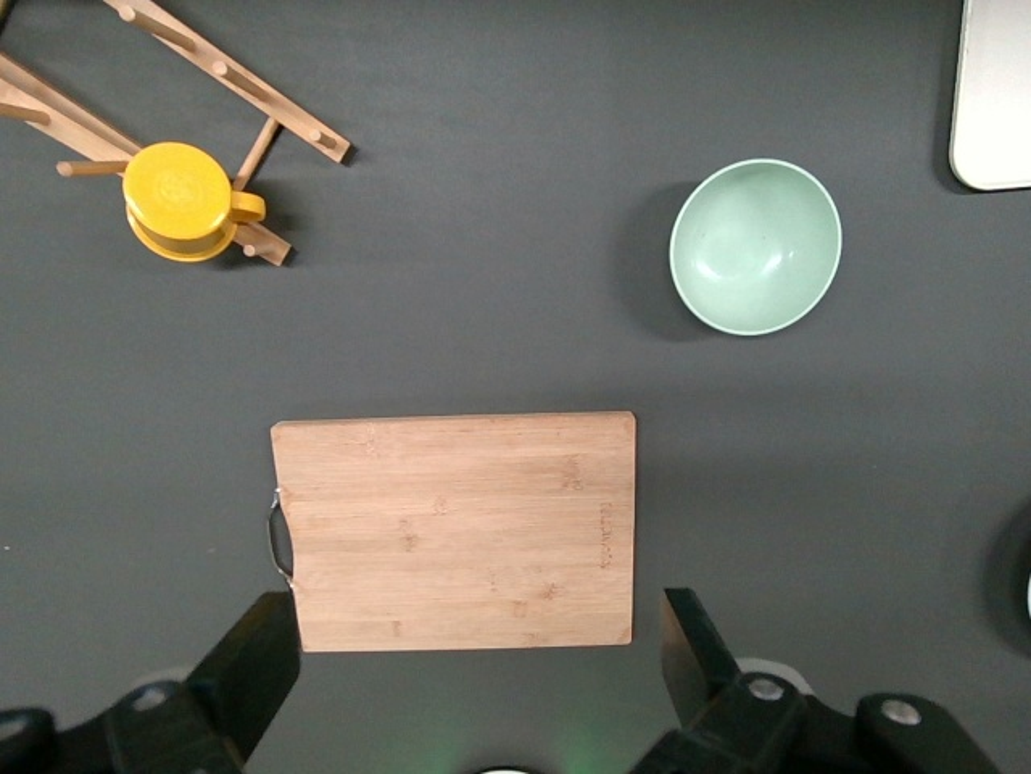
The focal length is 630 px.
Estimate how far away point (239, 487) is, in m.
0.591
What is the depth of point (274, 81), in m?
0.504
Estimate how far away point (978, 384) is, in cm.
56.6
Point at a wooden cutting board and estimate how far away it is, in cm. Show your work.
Pixel: (448, 532)
Opposite edges: (291, 537), (633, 528)
Size in pixels = √((633 − 291)² + (537 − 528)²) = 342 px
Actual size ≈ 32.4 cm
Depth = focal length × actual size / size in pixels = 630 × 32.4 / 342 = 59.7 cm
